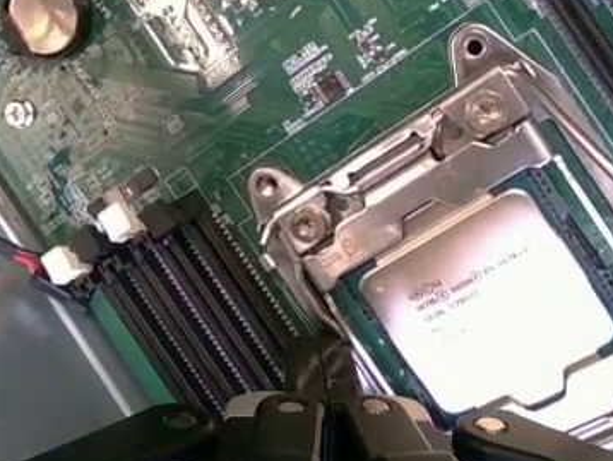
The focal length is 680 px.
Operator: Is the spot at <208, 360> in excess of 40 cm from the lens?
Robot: no
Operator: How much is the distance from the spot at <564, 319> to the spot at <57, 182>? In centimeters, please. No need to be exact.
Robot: approx 13 cm
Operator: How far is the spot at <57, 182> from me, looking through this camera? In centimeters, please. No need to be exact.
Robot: 17 cm, roughly.
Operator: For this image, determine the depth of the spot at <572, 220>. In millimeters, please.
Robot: Looks like 142 mm.
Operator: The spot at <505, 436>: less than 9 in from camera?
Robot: yes
